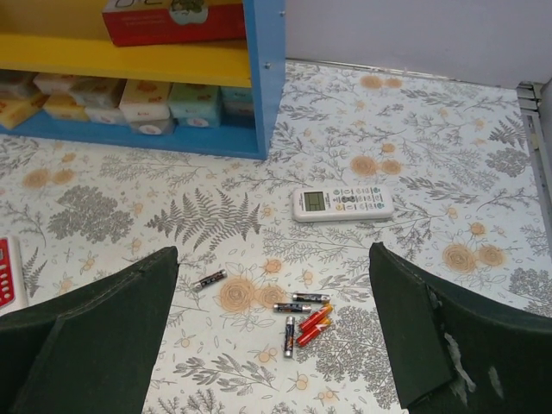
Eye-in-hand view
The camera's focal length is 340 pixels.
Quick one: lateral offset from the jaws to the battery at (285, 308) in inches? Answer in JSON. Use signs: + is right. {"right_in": 0.4}
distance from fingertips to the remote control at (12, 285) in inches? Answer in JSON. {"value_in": 16.0}
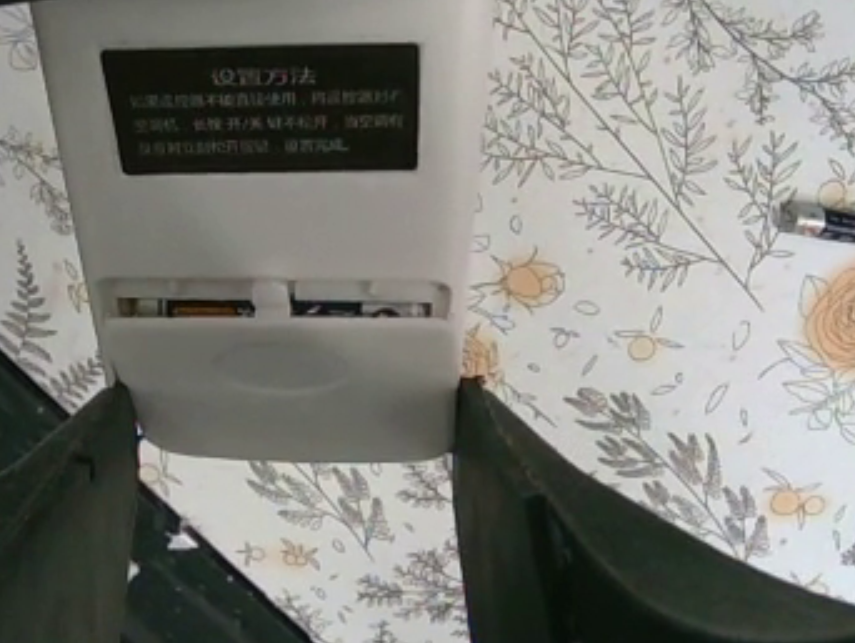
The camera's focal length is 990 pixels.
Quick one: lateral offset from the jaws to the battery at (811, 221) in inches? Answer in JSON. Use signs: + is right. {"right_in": 6.3}
